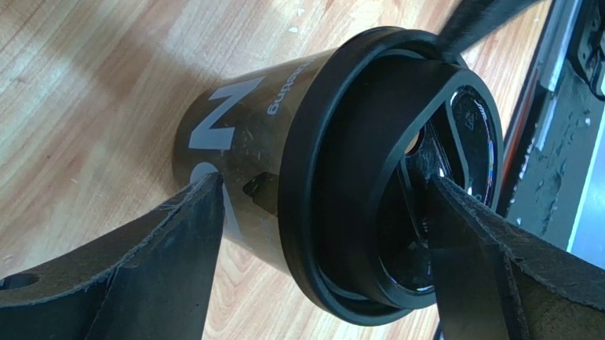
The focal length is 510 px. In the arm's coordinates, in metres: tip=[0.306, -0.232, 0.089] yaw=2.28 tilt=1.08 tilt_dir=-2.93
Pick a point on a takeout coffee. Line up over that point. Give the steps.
Takeout coffee: at (246, 116)
Going straight down, the gripper lands at: (323, 191)
Offset right in the picture ≈ -0.012 m
Offset up in the picture ≈ 0.022 m
Picture right, in the arm's axes = (cos(yaw), sin(yaw)) = (cos(2.28), sin(2.28)) = (-0.651, 0.759)
Picture up, in the arm's axes = (-sin(yaw), cos(yaw)) = (-0.759, -0.651)
Move = offset right × picture right + offset up × picture up = -0.012 × (-0.651, 0.759) + 0.022 × (-0.759, -0.651) = (-0.009, -0.023) m
Target = tip + move = (0.306, -0.232) + (-0.009, -0.023) = (0.297, -0.255) m
Length of the move = √((-0.009)² + (-0.023)²) = 0.025 m
Lined up already (within 0.02 m)? 0.025 ≥ 0.02, so no
